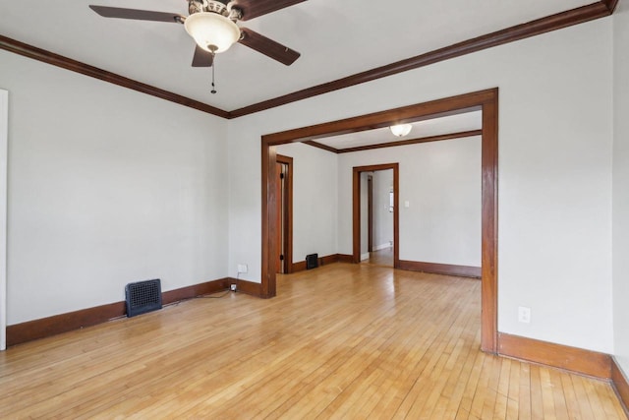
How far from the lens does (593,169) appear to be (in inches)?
83.0

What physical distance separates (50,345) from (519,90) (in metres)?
4.50

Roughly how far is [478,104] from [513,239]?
117 cm

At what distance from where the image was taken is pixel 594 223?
2104 millimetres

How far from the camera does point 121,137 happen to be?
3.30 metres

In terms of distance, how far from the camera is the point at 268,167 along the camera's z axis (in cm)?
410

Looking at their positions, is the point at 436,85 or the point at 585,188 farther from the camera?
the point at 436,85

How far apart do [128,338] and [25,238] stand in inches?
50.3

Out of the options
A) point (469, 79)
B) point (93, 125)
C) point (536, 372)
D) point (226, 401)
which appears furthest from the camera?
point (93, 125)

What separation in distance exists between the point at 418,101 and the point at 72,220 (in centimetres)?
358

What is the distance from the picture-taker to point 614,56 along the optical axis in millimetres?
2037

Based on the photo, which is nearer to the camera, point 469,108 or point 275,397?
point 275,397

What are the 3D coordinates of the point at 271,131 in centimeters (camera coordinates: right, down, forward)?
(-58, -107, 404)

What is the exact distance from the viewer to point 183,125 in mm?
3920

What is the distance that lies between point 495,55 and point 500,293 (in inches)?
77.8

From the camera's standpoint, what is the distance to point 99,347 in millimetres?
2562

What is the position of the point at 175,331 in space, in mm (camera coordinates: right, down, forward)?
(-1364, 1196, 2902)

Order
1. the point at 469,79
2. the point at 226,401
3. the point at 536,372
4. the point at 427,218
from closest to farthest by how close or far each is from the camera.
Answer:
the point at 226,401 < the point at 536,372 < the point at 469,79 < the point at 427,218

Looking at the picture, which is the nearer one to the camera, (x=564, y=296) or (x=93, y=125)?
(x=564, y=296)

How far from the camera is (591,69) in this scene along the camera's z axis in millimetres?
2129

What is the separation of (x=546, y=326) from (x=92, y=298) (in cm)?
415

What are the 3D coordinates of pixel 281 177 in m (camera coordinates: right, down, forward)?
(-0.63, -0.62, 5.63)

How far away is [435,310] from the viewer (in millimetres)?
3498
